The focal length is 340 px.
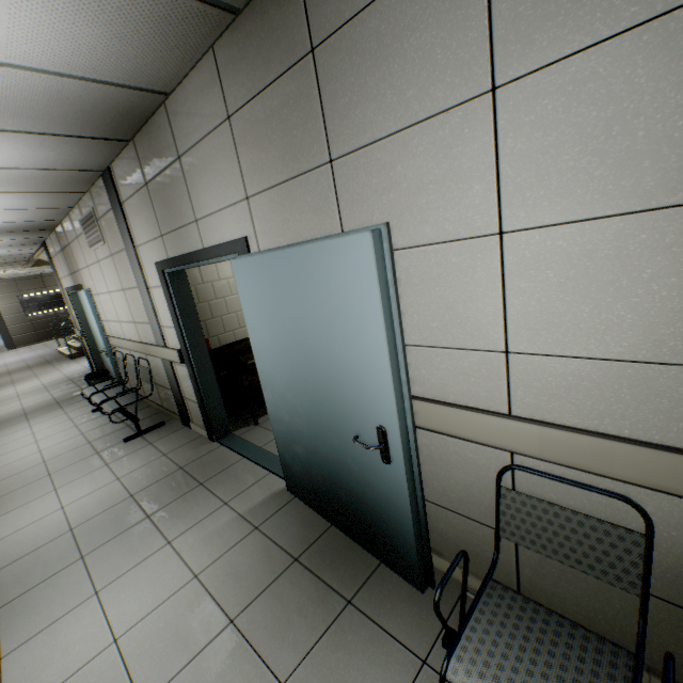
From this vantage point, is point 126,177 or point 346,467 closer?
point 346,467

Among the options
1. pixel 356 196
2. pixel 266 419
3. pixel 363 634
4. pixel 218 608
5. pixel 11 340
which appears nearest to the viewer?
pixel 356 196

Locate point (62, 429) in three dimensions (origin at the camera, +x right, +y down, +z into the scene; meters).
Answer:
(-4.44, 1.40, 5.44)

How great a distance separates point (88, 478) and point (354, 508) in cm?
340

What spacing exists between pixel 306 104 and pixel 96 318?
5.66m

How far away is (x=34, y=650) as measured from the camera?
2.06 meters

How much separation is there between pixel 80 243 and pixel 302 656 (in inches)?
262

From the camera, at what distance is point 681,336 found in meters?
1.06

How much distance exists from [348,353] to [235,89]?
1756 mm

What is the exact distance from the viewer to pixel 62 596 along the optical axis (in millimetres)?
2406

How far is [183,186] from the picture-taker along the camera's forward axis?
286 centimetres

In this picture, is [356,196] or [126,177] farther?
[126,177]

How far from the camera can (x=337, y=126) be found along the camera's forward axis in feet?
5.47

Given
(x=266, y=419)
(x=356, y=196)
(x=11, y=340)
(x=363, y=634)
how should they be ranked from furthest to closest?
(x=11, y=340)
(x=266, y=419)
(x=363, y=634)
(x=356, y=196)

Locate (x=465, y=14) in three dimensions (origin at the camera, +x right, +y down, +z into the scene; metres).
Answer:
(0.43, -1.13, 1.18)

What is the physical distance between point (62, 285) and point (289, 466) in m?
8.51

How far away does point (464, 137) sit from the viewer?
1.30 meters

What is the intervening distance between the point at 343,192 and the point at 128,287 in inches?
164

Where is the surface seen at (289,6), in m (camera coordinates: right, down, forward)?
(-0.25, -1.61, 1.64)

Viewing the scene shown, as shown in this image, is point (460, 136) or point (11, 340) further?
point (11, 340)

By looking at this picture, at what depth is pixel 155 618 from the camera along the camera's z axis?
6.98 feet

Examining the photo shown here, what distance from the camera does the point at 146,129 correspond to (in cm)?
298

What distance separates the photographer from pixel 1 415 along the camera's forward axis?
6688mm
